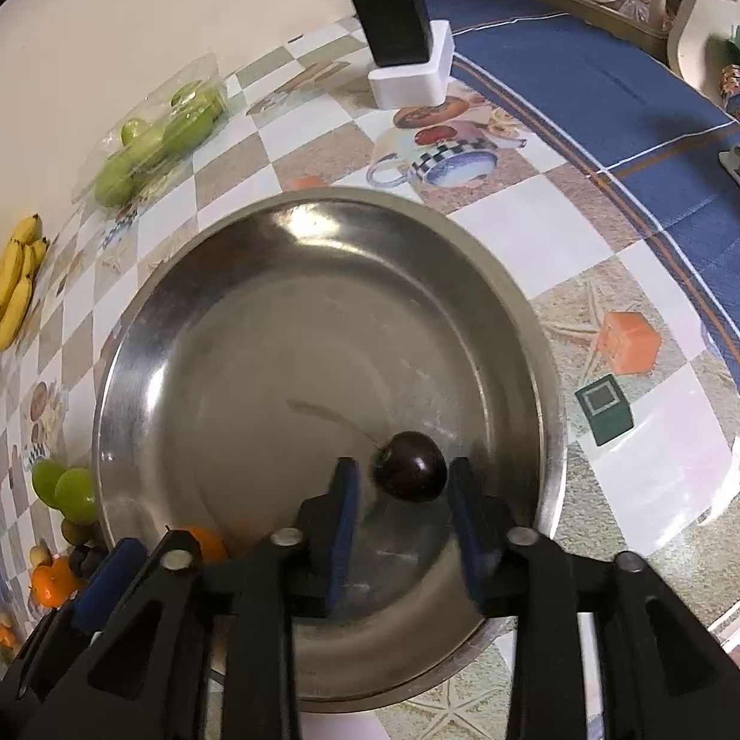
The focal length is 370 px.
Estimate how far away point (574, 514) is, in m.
0.125
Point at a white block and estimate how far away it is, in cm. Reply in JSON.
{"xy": [403, 84], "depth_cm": 18.6}
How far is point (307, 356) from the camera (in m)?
0.169
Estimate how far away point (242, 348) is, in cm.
17.9
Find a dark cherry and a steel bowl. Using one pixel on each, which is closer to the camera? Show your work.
Dark cherry: at (409, 469), depth ≈ 12.0 cm
Steel bowl: at (330, 321), depth ≈ 17.0 cm
Compare the depths: 12.0 < 17.0
Answer: dark cherry
